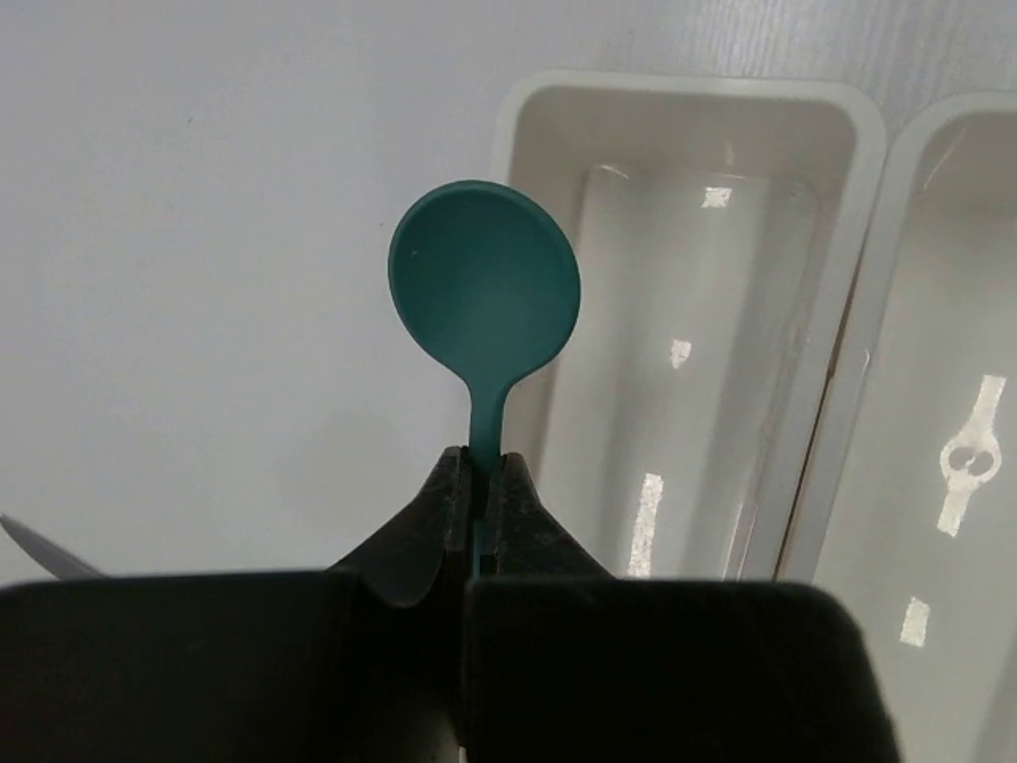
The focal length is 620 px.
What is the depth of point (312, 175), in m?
0.271
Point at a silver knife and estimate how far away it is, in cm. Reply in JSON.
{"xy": [51, 557], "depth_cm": 37.7}
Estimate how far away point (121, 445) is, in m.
0.341
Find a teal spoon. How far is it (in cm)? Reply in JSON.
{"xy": [482, 263], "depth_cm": 12.9}
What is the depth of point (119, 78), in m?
0.308
